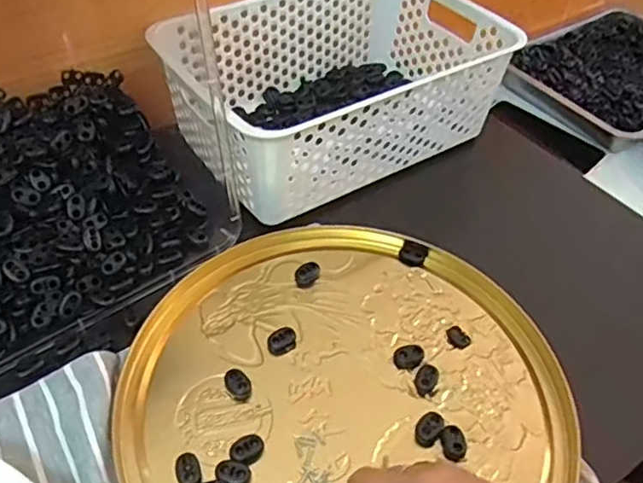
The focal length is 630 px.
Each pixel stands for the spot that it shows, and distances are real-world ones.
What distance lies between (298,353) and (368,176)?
0.198 meters

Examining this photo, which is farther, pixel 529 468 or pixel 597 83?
pixel 597 83

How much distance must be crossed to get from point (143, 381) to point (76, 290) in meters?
0.090

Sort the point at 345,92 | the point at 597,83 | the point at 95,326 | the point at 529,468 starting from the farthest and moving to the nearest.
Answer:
the point at 597,83, the point at 345,92, the point at 95,326, the point at 529,468

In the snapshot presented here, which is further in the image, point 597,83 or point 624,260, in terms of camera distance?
point 597,83

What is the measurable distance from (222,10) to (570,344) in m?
0.486

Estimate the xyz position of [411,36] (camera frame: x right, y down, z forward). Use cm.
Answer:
(10.2, -23.2, 70.6)

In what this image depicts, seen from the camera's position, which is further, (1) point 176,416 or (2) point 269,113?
(2) point 269,113

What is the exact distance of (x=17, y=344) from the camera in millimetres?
439

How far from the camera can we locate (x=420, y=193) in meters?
0.700

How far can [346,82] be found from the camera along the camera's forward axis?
0.701m

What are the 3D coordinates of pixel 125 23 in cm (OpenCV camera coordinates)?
(-17.6, -19.6, 55.4)

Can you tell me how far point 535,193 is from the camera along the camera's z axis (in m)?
0.658

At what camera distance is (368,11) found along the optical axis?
0.708 m

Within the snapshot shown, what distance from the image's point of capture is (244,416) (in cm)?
41.8

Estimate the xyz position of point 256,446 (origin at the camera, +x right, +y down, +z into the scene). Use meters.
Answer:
(-0.042, 0.130, 0.400)

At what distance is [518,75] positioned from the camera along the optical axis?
885 millimetres

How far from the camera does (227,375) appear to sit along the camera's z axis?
0.433 m

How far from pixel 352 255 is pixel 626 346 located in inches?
11.77

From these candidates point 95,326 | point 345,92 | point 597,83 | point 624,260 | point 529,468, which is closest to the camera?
point 529,468

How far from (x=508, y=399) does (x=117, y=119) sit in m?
0.376

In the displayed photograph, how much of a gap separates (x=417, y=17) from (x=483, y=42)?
0.095m

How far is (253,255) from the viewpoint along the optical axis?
509mm
